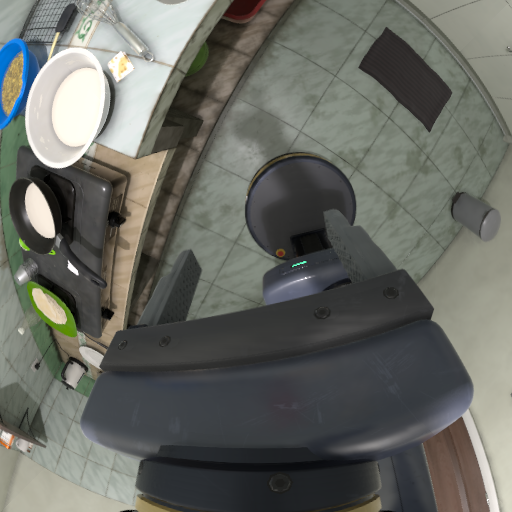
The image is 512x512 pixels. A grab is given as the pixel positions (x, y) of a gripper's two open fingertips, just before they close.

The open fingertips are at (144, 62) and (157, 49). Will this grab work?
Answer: No

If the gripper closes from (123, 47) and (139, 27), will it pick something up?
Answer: Yes

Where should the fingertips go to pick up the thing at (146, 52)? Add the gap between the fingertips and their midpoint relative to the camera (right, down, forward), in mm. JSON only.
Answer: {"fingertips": [[125, 47], [141, 31]], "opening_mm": 44, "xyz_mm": [-234, -412, 250]}

